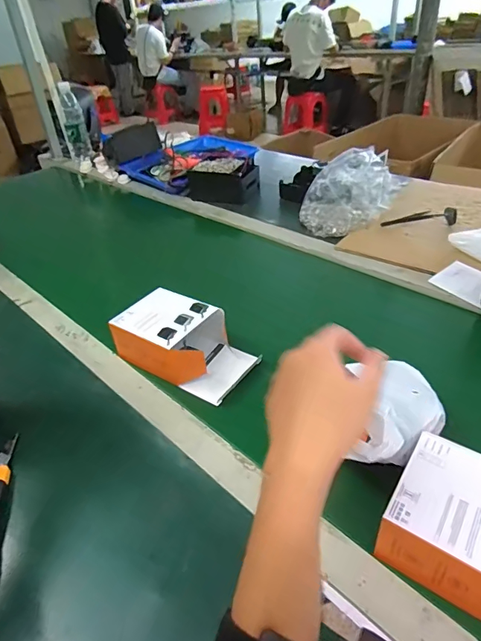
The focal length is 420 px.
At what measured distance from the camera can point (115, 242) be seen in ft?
4.589

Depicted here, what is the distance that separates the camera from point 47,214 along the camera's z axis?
1508mm

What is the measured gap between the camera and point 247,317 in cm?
100.0

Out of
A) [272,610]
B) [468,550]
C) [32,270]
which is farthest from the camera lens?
[32,270]

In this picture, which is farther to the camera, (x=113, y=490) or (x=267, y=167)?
(x=267, y=167)

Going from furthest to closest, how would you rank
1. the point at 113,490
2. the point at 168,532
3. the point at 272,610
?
the point at 113,490, the point at 168,532, the point at 272,610

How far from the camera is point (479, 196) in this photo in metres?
0.874

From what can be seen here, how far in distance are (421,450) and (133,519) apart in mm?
268

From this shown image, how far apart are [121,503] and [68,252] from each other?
1436 mm

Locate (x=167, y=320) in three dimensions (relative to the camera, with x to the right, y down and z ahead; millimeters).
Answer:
(-95, 0, 547)

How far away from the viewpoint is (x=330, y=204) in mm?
849

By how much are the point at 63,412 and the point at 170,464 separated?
0.617 feet

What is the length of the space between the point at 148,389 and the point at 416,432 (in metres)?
0.315

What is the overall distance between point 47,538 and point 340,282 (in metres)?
0.603

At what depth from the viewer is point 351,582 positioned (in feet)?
1.105

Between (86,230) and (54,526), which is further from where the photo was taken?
(86,230)

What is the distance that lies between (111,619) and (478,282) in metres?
0.618

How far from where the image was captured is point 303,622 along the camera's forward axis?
0.221 m

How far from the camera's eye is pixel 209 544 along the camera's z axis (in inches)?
14.28

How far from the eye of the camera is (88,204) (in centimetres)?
154.0

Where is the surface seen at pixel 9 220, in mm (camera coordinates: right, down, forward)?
(-779, -337, 1425)

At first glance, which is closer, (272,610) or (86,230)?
(272,610)

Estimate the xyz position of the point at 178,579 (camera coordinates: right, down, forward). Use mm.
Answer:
(-50, 211, 343)
